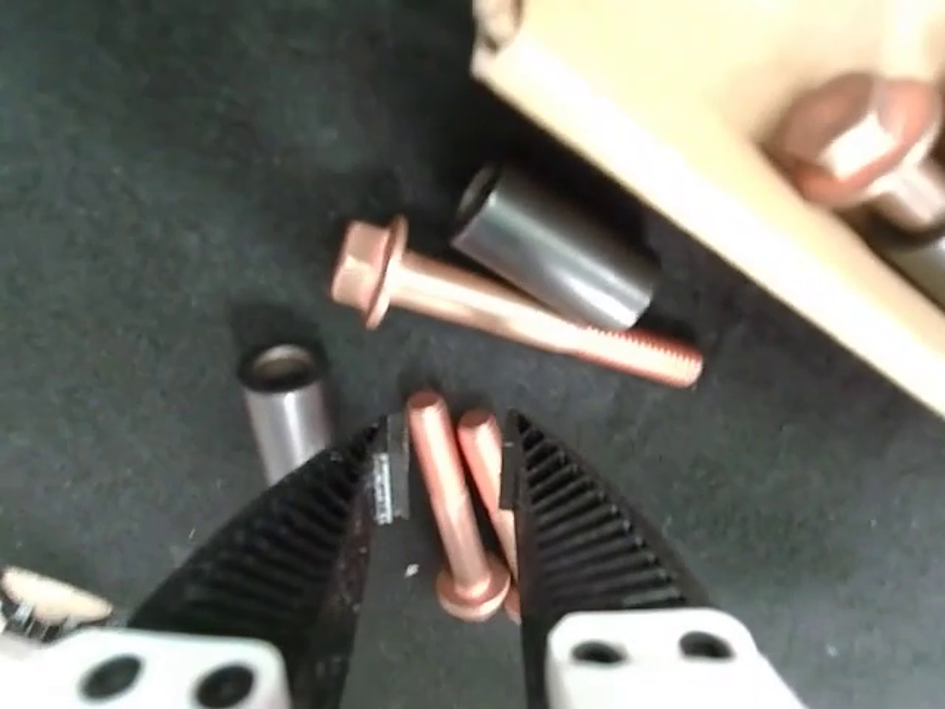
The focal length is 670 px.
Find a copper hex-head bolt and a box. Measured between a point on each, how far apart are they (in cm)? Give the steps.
Copper hex-head bolt: at (854, 141), depth ≈ 9.3 cm
Box: at (684, 62), depth ≈ 10.1 cm
Difference across the image ≈ 2.5 cm
Depth difference = 10.1 - 9.3 = 0.8 cm
Distance = √(difference across the image² + depth difference²) = √(2.5² + 0.8²) = 2.6 cm
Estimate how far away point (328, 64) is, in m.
0.111
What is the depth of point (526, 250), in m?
0.113
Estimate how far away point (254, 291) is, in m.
0.137
